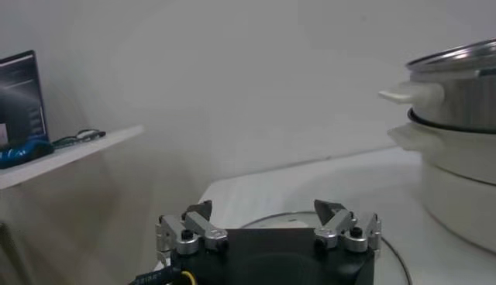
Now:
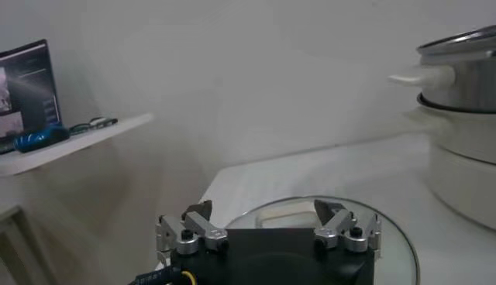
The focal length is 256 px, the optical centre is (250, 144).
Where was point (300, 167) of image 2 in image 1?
[292, 181]
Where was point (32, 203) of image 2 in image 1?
[16, 217]
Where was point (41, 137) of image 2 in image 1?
[22, 152]
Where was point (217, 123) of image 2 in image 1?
[208, 135]
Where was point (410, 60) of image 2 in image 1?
[399, 77]
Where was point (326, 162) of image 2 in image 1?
[318, 175]
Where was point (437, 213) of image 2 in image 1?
[430, 231]
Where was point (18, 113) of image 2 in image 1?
[3, 125]
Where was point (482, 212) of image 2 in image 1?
[475, 232]
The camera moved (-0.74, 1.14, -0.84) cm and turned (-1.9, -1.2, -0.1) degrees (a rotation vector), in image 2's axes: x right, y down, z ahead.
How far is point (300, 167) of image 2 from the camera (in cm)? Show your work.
Same point in image 1: (292, 181)
Lens distortion: small
Corrected for the turn = (292, 181) rotated by (1.9, 1.2, 0.1) degrees = (297, 173)
Shift in y = 173 - 167 = 6 px, too small to triangulate
Depth ≈ 61.2 cm
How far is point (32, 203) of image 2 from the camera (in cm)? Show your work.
Same point in image 1: (16, 217)
Lens distortion: small
Corrected for the turn = (16, 217) rotated by (1.9, 1.2, 0.1) degrees = (28, 206)
Shift in x = 28 - 32 = -4 px, too small to triangulate
Depth ≈ 91.5 cm
